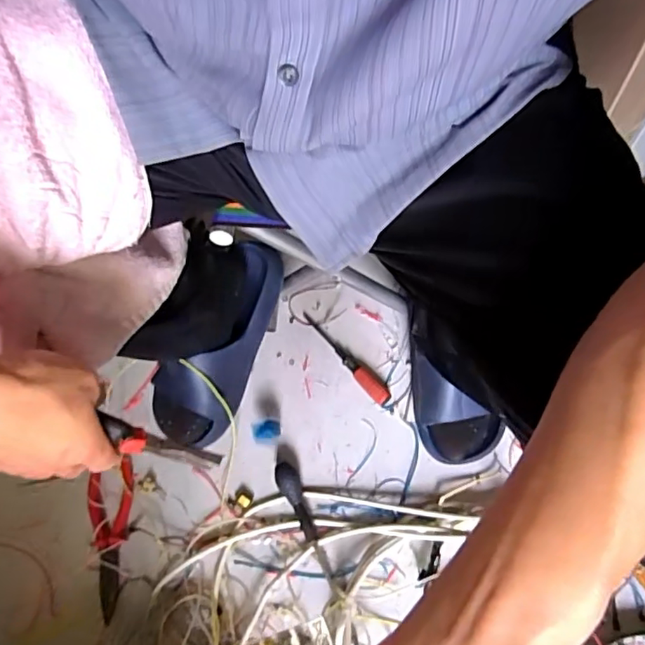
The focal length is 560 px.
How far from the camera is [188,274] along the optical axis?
61.8cm

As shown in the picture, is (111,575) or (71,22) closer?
(71,22)

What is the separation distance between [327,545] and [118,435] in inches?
14.07

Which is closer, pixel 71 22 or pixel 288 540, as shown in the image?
pixel 71 22

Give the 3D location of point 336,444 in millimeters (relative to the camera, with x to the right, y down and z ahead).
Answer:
(19, 160, 713)

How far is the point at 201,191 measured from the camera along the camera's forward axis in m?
0.468

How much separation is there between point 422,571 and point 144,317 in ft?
1.380

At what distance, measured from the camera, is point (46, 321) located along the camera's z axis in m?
0.446

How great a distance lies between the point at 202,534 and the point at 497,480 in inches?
14.61

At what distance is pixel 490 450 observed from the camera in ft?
2.262

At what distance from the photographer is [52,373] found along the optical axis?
34.7 centimetres

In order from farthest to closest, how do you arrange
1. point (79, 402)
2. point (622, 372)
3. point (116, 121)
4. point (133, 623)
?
point (133, 623) > point (116, 121) > point (79, 402) > point (622, 372)

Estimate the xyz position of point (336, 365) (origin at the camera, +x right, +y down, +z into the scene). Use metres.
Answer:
(0.020, 0.060, 0.752)

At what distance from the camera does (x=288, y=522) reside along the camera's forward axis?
0.672 m

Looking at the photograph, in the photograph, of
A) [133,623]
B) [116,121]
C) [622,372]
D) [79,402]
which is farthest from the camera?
[133,623]

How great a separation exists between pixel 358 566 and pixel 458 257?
0.403m

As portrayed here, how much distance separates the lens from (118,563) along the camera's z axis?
0.669 meters

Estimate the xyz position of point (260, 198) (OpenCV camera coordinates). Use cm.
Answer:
(-5.0, -10.1, 46.9)

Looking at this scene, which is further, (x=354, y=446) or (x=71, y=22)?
(x=354, y=446)

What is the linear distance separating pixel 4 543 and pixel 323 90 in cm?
69.8

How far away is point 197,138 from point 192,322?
276mm

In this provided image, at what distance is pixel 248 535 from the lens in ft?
2.210

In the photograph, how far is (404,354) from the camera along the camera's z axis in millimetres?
752
